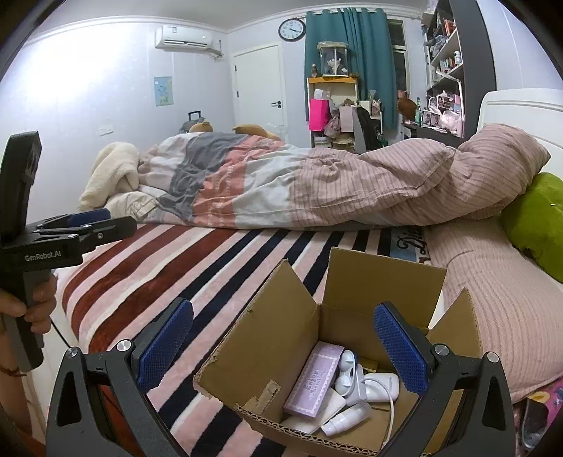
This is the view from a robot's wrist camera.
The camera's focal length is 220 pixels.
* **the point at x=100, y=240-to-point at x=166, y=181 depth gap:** 59 centimetres
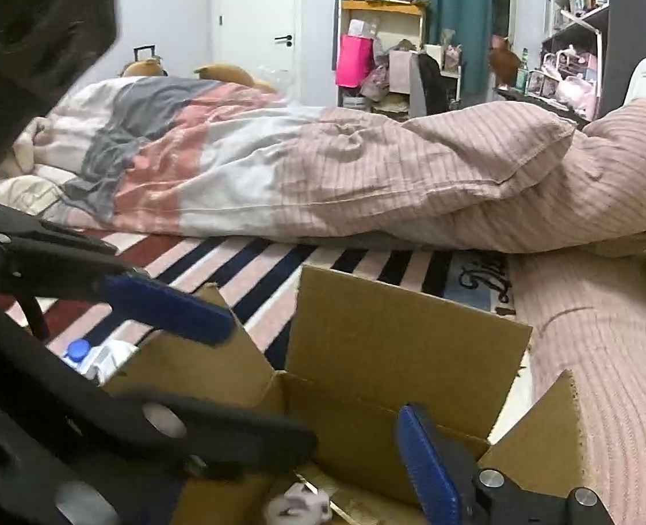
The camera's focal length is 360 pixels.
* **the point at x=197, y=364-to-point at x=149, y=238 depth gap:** 39 centimetres
